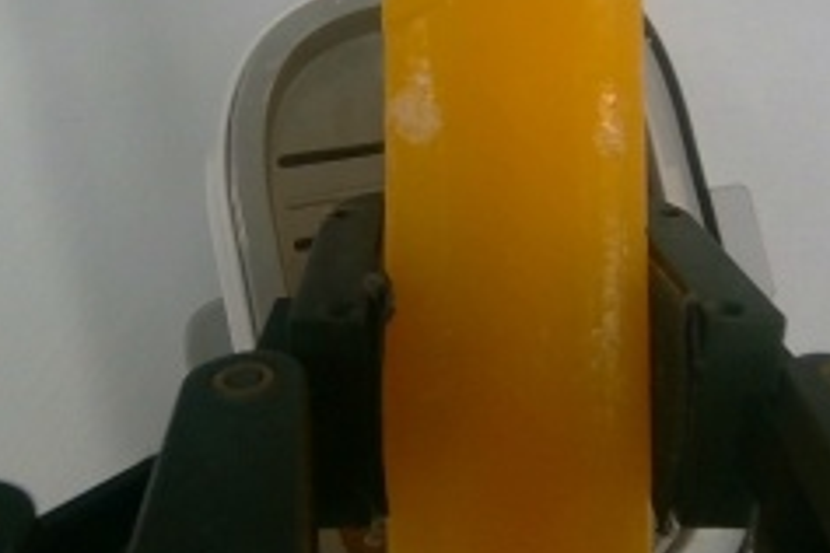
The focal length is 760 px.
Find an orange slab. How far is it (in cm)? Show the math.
Location: (520, 110)
Opposite edges: (383, 244), (645, 241)
Size in pixels = sqrt((645 - 383)**2 + (244 - 241)**2) = 262 px
True size ~ 2.9 cm
Distance = focal length * true size / size in pixels = 760 * 2.9 / 262 = 8.4 cm
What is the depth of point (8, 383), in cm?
18.0
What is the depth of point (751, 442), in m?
0.08
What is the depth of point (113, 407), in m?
0.18
